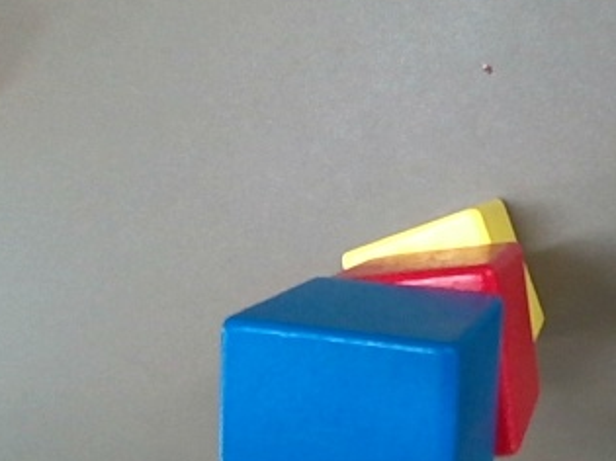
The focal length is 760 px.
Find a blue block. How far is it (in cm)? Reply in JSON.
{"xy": [352, 424], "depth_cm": 15.1}
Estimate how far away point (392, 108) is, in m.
0.288
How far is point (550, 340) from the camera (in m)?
0.284
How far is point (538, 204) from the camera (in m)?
0.278
